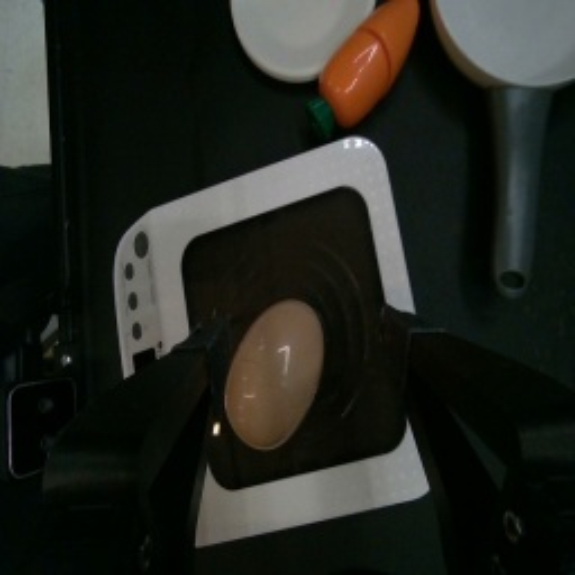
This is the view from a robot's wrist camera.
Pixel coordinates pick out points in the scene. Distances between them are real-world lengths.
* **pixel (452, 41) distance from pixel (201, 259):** 16.1 cm
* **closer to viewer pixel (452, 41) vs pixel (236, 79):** pixel (452, 41)
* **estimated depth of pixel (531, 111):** 17.9 cm
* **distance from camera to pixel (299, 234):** 18.9 cm
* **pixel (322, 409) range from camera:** 18.7 cm
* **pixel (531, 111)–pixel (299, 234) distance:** 12.8 cm
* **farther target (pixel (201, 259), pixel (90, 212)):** pixel (90, 212)
